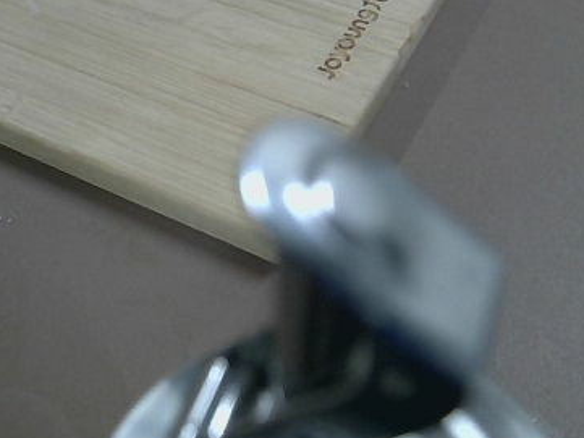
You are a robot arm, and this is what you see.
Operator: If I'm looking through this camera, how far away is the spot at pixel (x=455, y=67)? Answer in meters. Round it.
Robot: 0.35 meters
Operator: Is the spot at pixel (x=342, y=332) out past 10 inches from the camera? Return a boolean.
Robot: false
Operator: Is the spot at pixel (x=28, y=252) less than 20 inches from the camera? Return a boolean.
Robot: true
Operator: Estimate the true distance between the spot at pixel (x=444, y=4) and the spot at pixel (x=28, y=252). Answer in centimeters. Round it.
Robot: 23 centimeters
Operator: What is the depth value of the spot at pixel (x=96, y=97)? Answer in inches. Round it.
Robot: 13 inches
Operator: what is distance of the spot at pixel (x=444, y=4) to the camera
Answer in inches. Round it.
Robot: 15 inches
